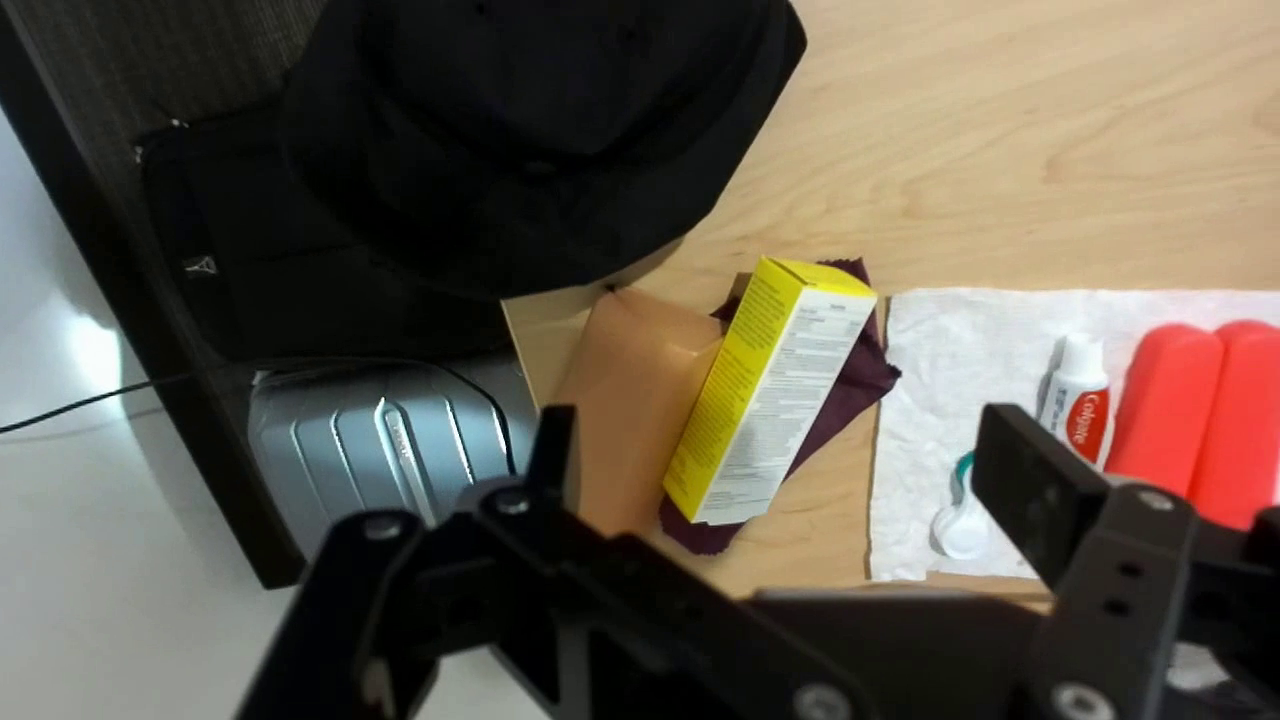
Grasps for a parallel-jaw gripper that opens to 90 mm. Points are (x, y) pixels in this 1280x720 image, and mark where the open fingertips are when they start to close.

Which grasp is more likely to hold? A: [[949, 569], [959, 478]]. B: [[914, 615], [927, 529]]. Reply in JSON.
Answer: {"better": "A", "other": "finger_hits_object"}

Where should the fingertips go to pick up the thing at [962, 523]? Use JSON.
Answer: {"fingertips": [[914, 548], [990, 508]]}

